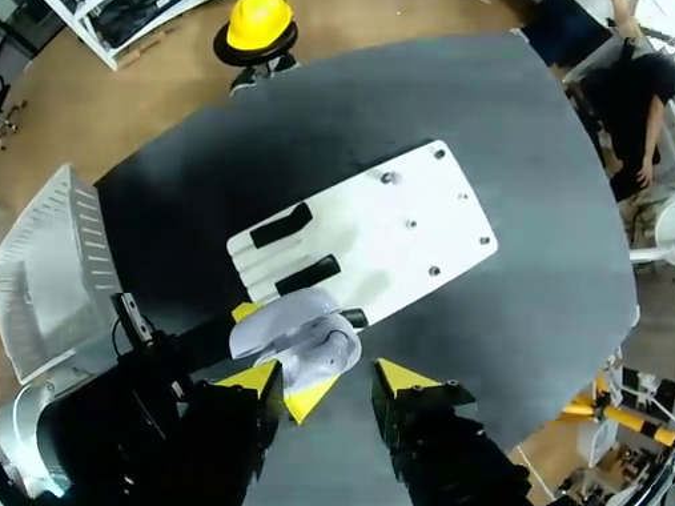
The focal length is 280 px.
- please estimate depth for the spot at pixel x=499, y=153
(Unit: centimeters) Digits only.
= 34.2
- From where the camera is, is the spot at pixel x=498, y=76 the more distant one compared to the spot at pixel x=177, y=113? Answer yes or no.
= No
- In this image, which is closer: the spot at pixel x=152, y=205 or the spot at pixel x=362, y=27?
= spot at pixel x=152, y=205
- Tell me how far into the scene the spot at pixel x=491, y=333 sits, measured from the camera. (Unit: centimeters) Digits only.
= 32.3
- How long would a straight line from the spot at pixel x=362, y=27 to the spot at pixel x=473, y=297 be, in centimeters? Digits only.
= 152.2
- what is distance of the spot at pixel x=473, y=297 to the camera
(Unit: centimeters) Digits only.
= 32.4
